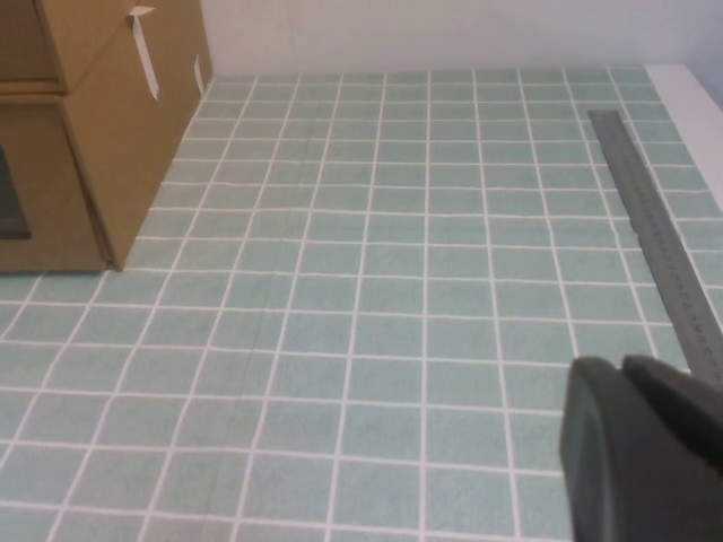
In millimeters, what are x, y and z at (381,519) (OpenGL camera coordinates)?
(15, -125, -355)

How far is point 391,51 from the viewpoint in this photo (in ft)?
2.472

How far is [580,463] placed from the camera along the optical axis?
3.27 inches

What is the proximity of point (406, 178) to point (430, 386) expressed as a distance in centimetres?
23.7

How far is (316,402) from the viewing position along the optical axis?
415 mm

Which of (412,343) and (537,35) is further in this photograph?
(537,35)

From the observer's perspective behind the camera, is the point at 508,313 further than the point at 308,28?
No

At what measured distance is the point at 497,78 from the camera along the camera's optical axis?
29.19 inches

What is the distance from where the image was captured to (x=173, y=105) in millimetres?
635

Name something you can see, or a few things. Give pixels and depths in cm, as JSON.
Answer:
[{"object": "metal ruler", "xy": [655, 226], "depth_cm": 53.2}]

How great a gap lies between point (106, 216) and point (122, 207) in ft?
0.098

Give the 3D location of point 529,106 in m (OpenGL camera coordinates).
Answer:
(0.178, 0.174, -0.691)

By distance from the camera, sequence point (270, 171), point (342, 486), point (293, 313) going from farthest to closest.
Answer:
1. point (270, 171)
2. point (293, 313)
3. point (342, 486)

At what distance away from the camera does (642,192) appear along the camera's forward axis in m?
0.568

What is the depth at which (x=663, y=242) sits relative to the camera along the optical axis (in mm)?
517

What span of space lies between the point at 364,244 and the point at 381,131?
17.9 cm

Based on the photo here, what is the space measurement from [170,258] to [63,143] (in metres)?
0.119

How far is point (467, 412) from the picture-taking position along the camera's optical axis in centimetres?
40.4
